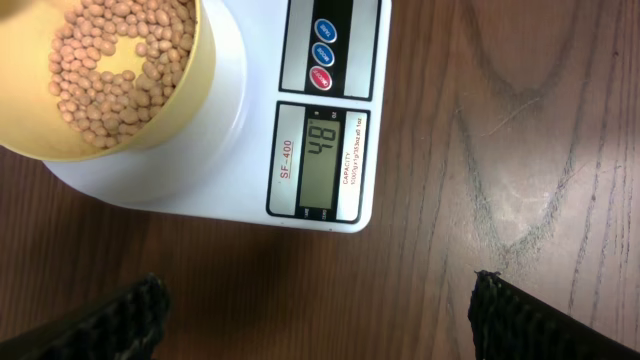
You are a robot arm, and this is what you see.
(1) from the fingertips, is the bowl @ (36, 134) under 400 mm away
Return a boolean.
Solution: true
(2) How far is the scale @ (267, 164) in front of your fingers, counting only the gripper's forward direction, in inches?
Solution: 4 in
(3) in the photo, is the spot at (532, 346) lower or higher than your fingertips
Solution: lower
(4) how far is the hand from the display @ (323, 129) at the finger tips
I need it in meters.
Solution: 0.12 m
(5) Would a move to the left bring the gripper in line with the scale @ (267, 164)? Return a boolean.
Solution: true
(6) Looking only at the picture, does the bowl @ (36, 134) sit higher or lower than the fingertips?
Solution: higher
